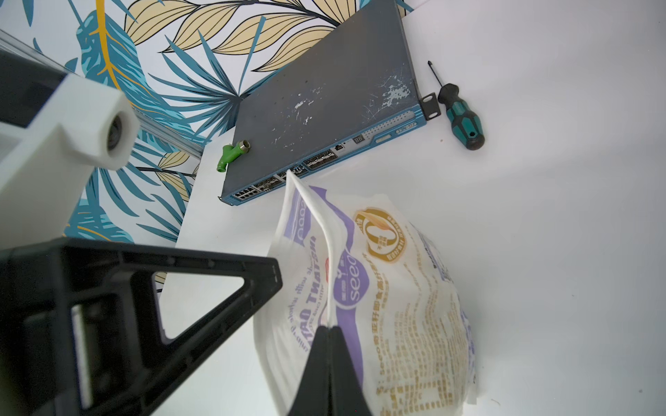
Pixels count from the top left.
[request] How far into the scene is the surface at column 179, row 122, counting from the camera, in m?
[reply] 0.755 meters
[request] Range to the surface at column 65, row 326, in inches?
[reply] 2.8 inches
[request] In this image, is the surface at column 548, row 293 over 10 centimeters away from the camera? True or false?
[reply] true
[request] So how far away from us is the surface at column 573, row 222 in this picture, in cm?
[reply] 21.5 centimeters
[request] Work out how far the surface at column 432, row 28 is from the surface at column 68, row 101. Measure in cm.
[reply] 48.1 centimeters
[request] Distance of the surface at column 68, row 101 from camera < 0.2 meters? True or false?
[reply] true
